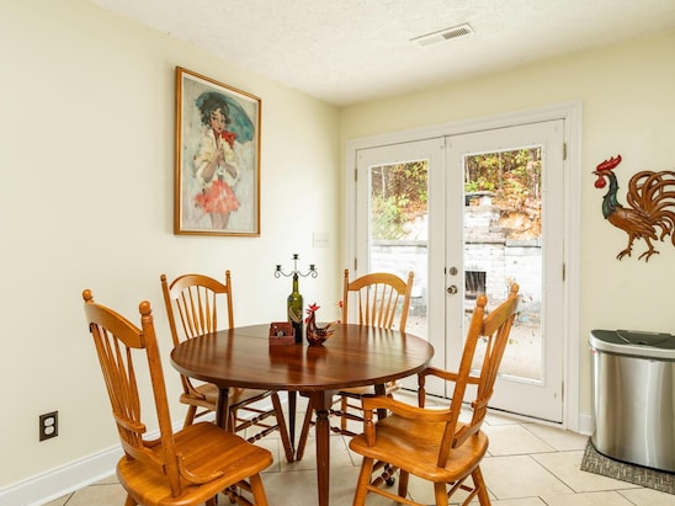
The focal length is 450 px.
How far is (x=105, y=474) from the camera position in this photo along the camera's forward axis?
7.65ft

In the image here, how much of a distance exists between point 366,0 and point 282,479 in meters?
2.49

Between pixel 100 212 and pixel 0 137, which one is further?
pixel 100 212

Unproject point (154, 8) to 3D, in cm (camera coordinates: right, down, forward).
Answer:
(-97, -130, 237)

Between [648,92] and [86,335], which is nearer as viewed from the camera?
[86,335]

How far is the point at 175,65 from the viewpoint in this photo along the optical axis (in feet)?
8.94

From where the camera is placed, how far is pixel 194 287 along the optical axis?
2.88 m

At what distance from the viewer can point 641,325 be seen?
2.77 metres

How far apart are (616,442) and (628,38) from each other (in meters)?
2.36

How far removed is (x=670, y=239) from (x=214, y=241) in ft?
9.09

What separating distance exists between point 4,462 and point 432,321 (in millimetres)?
2795

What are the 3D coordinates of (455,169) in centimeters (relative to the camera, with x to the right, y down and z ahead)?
(89, -64, 346)

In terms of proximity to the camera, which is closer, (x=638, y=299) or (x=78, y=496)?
(x=78, y=496)

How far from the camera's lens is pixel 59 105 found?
2181 mm

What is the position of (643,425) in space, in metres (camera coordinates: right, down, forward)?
(1.62, 0.92, 2.43)

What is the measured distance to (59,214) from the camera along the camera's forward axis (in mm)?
2182

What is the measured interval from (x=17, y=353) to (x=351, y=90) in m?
2.88

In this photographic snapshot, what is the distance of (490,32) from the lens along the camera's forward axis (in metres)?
2.67

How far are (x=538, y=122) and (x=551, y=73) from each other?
0.33m

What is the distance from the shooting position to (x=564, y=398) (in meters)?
3.03

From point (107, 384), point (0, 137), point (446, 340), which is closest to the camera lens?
point (107, 384)

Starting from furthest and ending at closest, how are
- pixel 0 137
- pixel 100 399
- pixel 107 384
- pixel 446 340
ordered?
pixel 446 340
pixel 100 399
pixel 0 137
pixel 107 384

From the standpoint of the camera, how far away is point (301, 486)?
224 centimetres
